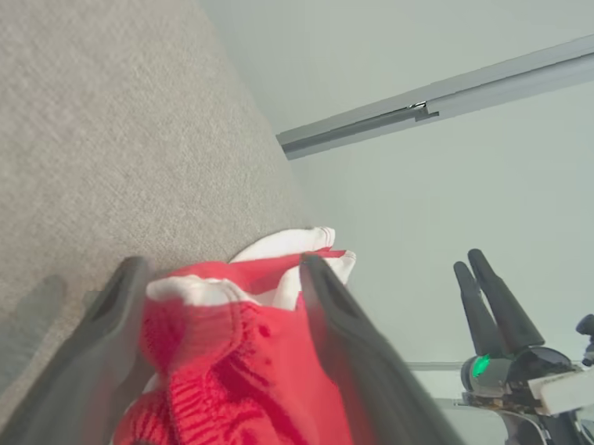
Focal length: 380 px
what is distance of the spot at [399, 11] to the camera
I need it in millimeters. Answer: ~528 millimeters
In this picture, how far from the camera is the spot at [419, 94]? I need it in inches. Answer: ~24.8 inches
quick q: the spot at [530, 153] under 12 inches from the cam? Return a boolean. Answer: False
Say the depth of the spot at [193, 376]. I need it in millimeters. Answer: ~114 millimeters
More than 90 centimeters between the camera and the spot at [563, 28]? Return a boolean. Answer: False
